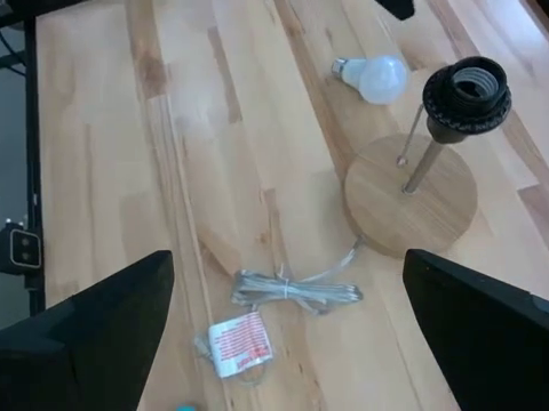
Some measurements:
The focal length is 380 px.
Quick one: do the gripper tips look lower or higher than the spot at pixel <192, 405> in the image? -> higher
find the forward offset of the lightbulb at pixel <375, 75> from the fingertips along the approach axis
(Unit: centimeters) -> 38.3cm
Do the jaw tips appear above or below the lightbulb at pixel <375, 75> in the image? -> below
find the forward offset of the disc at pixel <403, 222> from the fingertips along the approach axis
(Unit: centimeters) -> 27.0cm
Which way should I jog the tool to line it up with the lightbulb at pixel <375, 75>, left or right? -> right
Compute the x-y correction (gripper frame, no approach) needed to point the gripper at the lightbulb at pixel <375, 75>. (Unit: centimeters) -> 12.1cm to the right and 4.2cm up
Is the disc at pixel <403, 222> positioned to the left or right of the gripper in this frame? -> right
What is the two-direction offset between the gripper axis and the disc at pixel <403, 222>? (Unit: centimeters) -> 13.4cm to the right and 10.2cm down
